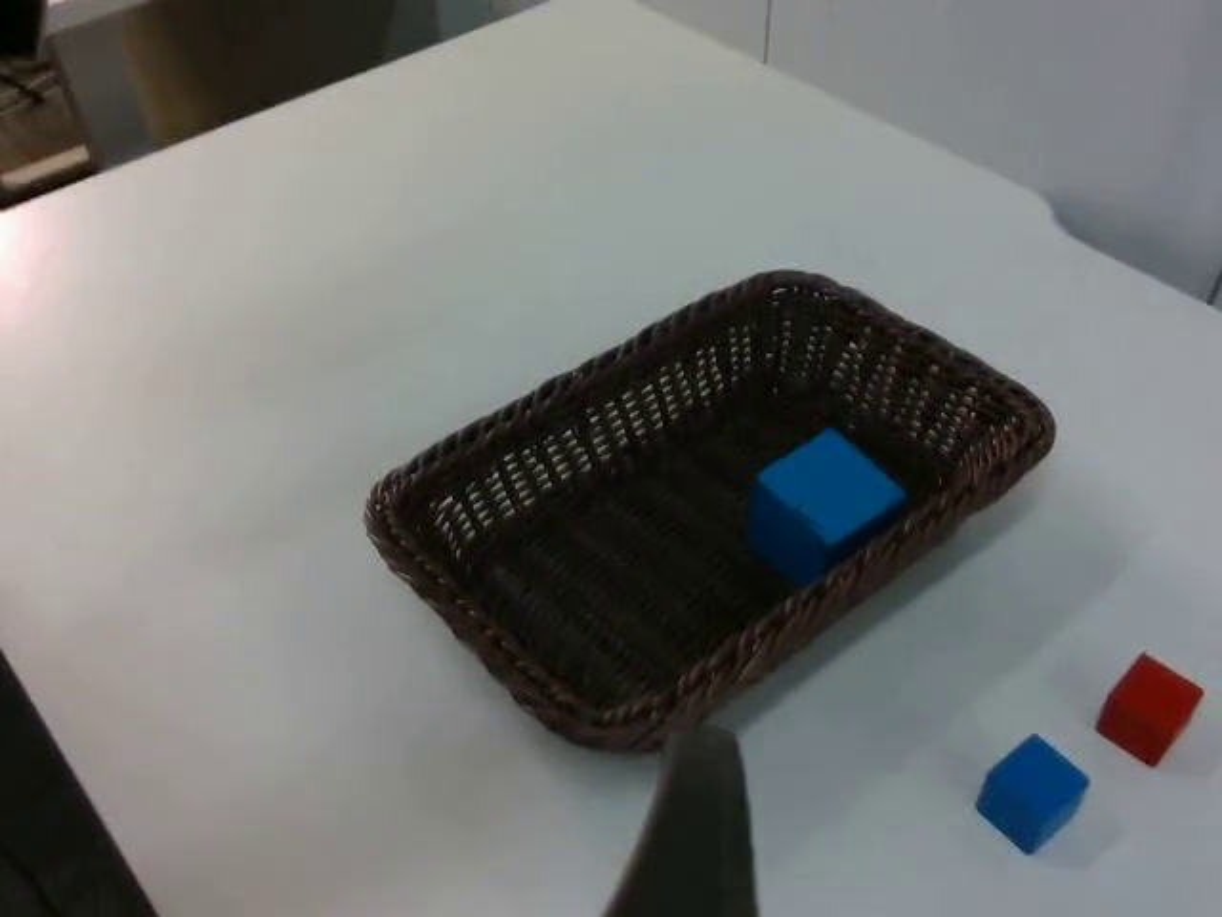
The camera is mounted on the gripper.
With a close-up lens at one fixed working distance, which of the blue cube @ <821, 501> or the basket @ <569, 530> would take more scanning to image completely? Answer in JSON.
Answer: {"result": "the basket"}
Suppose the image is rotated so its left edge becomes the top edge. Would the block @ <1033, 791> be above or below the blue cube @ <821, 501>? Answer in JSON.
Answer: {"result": "below"}
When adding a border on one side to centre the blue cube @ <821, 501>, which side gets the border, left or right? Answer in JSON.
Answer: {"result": "right"}
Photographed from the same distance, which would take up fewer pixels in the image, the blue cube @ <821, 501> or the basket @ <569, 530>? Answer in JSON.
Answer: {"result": "the blue cube"}
